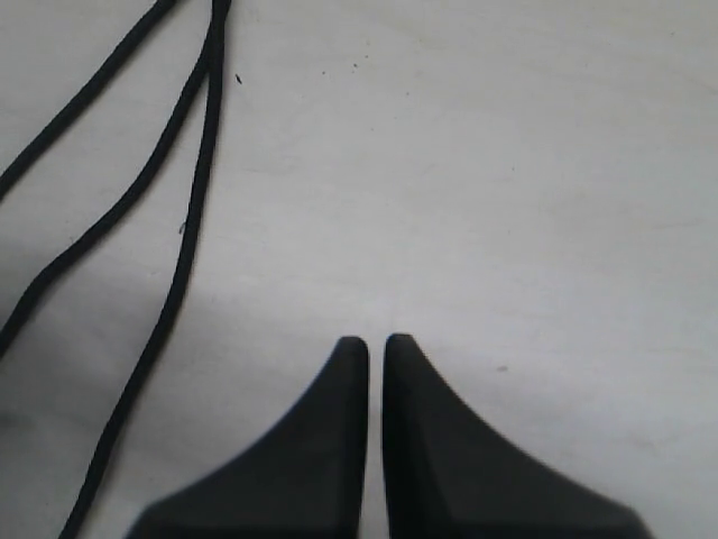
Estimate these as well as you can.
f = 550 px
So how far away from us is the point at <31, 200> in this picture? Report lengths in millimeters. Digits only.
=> 274
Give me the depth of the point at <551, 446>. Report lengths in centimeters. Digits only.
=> 23.1
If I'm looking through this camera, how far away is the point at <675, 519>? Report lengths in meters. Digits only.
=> 0.221
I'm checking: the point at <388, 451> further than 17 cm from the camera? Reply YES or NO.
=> NO
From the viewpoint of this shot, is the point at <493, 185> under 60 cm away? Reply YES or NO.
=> YES
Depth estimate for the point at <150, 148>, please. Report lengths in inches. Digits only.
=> 10.8
